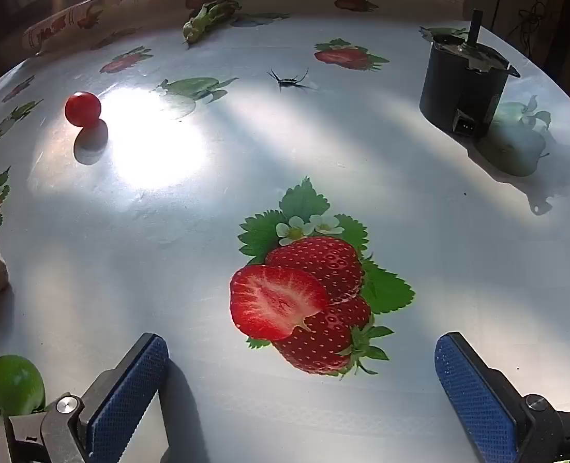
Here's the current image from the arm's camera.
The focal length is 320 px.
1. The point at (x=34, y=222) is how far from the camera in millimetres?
The distance between the lens and the point at (x=34, y=222) is 161 mm.
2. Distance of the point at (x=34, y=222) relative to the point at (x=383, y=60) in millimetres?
The distance from the point at (x=383, y=60) to the point at (x=34, y=222) is 328 mm.
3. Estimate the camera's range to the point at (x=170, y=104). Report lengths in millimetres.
The picture puts the point at (x=170, y=104) at a depth of 231 mm.
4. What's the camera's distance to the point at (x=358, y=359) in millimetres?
The camera depth at the point at (x=358, y=359) is 109 mm.
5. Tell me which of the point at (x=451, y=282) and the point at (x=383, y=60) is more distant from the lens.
Between the point at (x=383, y=60) and the point at (x=451, y=282), the one that lies farther from the camera is the point at (x=383, y=60).
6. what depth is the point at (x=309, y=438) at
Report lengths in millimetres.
The point at (x=309, y=438) sits 92 mm from the camera.
